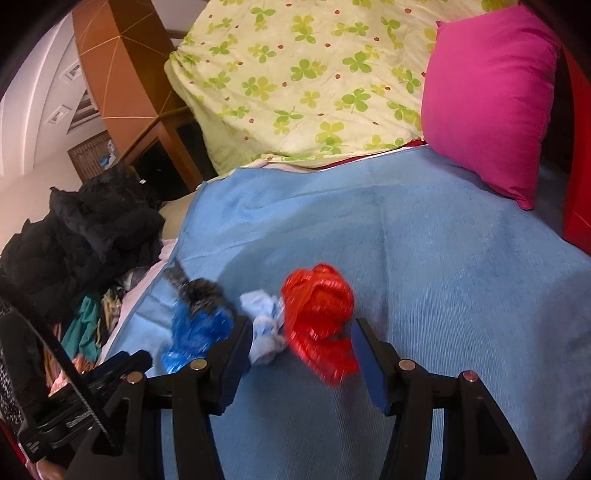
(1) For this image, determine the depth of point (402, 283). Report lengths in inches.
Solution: 8.2 inches.
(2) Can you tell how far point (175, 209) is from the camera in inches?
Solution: 29.8 inches.
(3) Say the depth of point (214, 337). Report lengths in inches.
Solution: 7.3 inches.
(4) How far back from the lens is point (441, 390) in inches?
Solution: 2.4 inches.
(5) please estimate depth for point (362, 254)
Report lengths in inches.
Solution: 10.4 inches.
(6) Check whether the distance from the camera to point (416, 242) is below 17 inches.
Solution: Yep.
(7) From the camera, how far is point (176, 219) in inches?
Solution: 27.8 inches.
